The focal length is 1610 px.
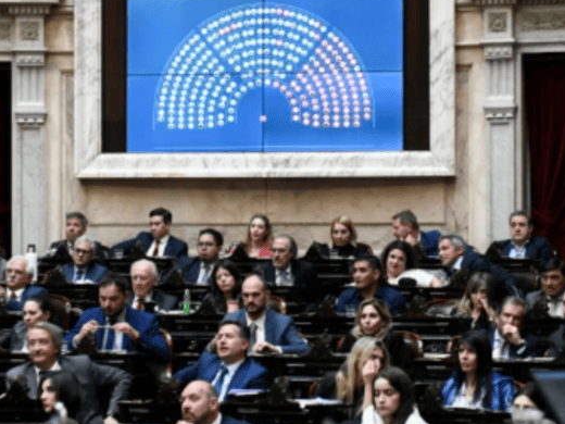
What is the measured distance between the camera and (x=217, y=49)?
15.6 meters

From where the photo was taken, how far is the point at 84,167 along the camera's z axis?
619 inches

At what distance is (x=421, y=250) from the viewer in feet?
44.4

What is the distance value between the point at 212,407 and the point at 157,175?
308 inches

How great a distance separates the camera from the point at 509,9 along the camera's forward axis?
49.7 feet

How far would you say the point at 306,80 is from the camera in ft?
50.8

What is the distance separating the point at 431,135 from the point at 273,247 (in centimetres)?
314

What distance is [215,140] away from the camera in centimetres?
1564

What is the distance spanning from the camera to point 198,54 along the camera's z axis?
51.3 ft

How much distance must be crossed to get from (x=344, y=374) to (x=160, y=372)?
6.57 feet

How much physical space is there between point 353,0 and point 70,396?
787 cm

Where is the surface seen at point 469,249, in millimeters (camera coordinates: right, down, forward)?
(1559, 312, 13398)

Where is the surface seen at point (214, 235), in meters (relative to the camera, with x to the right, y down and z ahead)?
(-0.56, 0.19, 13.42)

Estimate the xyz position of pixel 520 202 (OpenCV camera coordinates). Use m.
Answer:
(2.26, -0.09, 15.24)

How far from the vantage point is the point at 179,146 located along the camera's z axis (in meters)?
15.7

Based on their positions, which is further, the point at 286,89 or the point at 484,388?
the point at 286,89

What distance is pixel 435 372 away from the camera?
9.56 m

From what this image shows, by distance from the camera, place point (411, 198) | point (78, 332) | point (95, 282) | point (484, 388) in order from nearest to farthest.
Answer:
point (484, 388), point (78, 332), point (95, 282), point (411, 198)

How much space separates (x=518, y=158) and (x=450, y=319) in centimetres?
481

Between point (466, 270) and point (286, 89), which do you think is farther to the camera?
point (286, 89)

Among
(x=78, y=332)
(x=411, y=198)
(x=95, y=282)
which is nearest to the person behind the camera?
(x=78, y=332)

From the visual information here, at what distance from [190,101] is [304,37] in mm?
1270

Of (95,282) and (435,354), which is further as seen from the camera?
(95,282)
